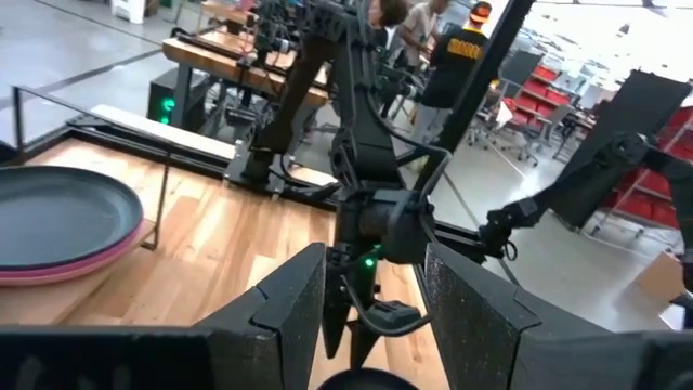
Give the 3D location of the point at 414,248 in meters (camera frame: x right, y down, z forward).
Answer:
(0.069, 0.053, 0.369)

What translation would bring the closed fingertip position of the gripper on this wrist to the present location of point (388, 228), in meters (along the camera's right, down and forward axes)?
(0.030, 0.012, 0.250)

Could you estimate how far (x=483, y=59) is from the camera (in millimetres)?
673

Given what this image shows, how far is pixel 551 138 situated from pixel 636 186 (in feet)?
4.92

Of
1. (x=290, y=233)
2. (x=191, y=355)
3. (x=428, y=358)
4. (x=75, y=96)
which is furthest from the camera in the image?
(x=75, y=96)

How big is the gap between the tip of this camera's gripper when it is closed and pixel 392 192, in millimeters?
281

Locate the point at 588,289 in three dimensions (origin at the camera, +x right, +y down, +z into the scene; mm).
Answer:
(2128, 815, 3081)

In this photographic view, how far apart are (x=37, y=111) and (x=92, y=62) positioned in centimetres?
118.5

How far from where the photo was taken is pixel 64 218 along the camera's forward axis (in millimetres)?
439

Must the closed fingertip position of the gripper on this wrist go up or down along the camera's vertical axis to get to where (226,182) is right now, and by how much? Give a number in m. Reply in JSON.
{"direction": "up", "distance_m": 0.052}

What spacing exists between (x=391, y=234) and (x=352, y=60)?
24.0cm

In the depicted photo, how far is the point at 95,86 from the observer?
9.505 feet

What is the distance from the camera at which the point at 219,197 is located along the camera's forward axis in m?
0.71

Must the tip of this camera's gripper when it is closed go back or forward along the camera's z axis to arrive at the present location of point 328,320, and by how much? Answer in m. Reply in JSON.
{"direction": "forward", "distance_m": 0.337}

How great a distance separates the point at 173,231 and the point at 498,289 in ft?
1.99

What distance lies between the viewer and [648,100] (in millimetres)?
3438

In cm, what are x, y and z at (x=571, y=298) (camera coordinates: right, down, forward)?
(182.0, 82.2, 284.2)

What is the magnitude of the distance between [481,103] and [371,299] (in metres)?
0.50

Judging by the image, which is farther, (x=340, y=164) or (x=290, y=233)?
(x=290, y=233)

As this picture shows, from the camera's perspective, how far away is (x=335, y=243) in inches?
17.07

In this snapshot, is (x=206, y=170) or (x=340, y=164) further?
(x=206, y=170)

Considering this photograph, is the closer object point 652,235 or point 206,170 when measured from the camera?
point 206,170

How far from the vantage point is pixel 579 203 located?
4.09 metres

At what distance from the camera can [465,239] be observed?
89.2cm

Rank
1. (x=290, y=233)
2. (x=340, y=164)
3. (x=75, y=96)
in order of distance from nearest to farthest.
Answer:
(x=340, y=164)
(x=290, y=233)
(x=75, y=96)

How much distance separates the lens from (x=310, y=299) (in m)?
0.08

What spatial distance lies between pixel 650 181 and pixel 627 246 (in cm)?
86.6
